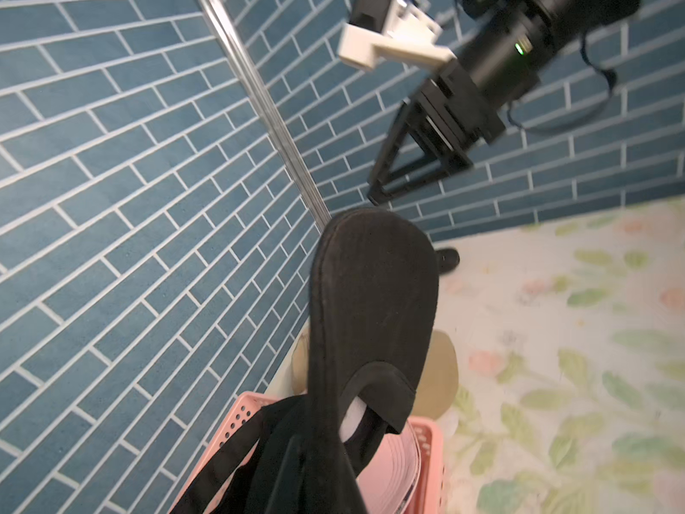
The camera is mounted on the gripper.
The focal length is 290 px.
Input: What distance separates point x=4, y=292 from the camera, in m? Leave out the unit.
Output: 0.305
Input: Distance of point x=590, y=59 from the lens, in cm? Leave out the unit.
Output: 49.1
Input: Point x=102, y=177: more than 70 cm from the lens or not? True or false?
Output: False.
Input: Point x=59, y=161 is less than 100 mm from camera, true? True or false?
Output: False.
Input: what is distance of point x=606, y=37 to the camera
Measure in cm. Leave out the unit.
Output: 47.3
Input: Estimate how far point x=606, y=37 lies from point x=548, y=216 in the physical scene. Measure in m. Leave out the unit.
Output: 0.274
